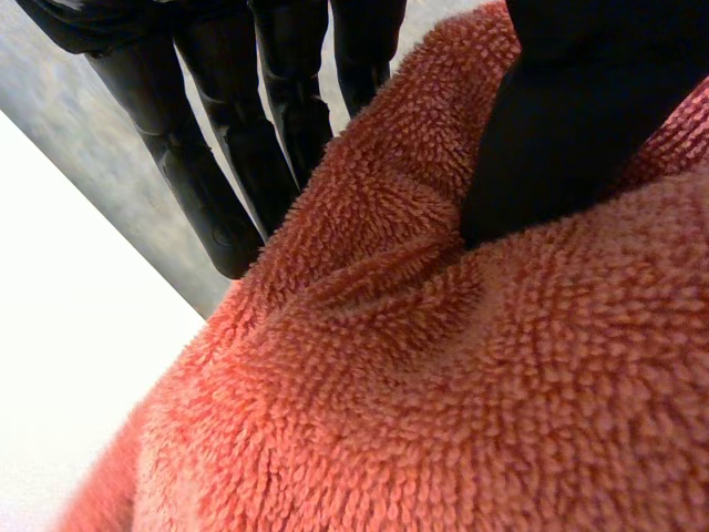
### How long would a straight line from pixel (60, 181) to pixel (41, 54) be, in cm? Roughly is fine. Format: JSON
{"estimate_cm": 13}

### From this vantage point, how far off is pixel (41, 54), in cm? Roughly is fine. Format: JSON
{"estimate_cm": 46}

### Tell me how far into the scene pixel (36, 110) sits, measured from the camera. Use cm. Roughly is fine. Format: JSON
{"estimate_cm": 48}

